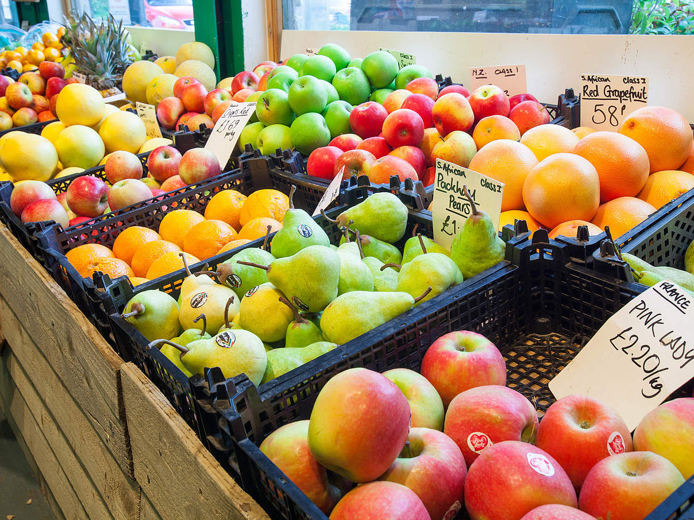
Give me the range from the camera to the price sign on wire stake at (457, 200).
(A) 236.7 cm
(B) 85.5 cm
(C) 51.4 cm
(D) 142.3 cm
(B) 85.5 cm
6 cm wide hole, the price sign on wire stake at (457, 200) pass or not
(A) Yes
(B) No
(B) No
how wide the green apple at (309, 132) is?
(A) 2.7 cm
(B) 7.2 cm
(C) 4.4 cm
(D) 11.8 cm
(B) 7.2 cm
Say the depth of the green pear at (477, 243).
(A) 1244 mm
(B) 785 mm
(B) 785 mm
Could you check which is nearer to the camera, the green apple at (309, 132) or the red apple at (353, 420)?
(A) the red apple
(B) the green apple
(A) the red apple
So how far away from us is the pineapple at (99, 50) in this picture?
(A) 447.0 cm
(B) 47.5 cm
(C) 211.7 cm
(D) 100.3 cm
(C) 211.7 cm
